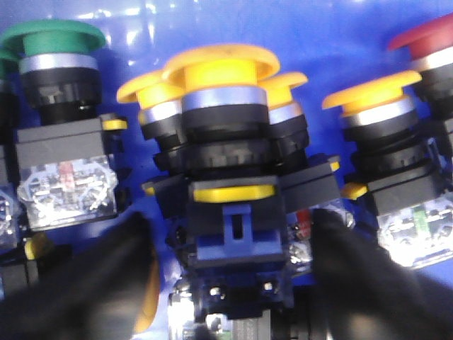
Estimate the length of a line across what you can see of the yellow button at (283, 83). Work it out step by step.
Actual size: about 1.2 cm
Edges: (280, 74), (290, 102)
Size in pixels = sqrt((290 - 280)^2 + (102 - 74)^2) = 30 px
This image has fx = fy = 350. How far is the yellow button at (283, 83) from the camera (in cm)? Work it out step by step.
Depth = focal length * actual size / size in pixels = 350 * 1.2 / 30 = 14.0 cm
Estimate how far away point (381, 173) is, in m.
0.139
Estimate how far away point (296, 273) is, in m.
0.136
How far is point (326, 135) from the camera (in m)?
0.162
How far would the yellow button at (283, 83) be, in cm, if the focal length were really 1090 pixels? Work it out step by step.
Depth = focal length * actual size / size in pixels = 1090 * 1.2 / 30 = 43.6 cm
